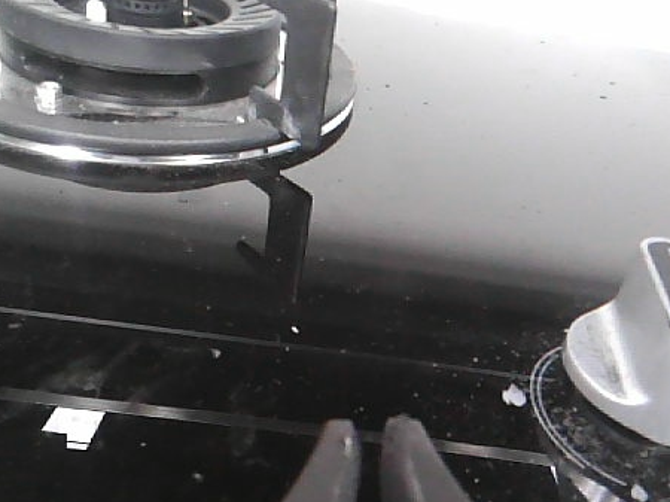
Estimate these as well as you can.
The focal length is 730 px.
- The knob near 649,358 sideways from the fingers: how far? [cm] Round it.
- I'd say 6 centimeters to the right.
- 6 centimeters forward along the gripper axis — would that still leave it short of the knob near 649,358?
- No
